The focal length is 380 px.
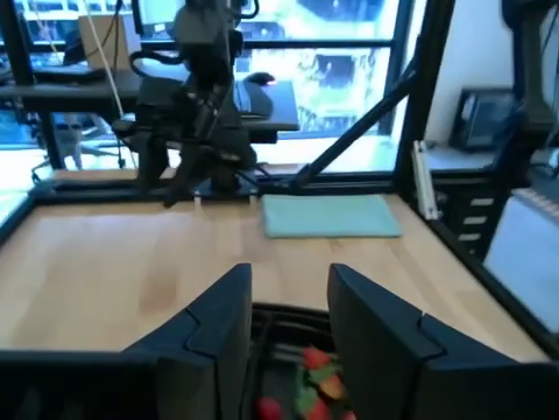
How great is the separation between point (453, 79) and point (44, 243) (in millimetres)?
2537

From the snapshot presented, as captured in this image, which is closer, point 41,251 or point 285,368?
point 285,368

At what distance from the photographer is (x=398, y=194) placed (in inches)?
30.74

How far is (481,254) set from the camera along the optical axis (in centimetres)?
85.3

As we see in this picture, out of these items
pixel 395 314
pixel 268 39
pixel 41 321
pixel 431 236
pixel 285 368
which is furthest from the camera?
pixel 268 39

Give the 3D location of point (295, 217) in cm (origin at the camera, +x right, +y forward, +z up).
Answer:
(2.6, 66.2, -1.3)

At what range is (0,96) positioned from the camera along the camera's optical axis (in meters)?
0.95

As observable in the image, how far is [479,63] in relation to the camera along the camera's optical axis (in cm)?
242.2

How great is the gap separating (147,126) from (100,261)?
0.767 feet

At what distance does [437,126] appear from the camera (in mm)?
2594

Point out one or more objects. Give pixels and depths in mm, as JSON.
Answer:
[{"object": "teal sheet", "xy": [330, 216], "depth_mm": 673}]

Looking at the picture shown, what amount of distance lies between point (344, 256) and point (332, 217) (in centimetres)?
9.9

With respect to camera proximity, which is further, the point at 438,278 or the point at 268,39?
the point at 268,39

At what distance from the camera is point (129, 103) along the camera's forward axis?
3.209 ft

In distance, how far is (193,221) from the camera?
2.170ft

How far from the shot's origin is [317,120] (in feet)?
9.85

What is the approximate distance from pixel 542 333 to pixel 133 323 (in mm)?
482

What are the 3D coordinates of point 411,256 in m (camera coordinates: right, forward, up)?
(0.203, 0.597, -0.071)
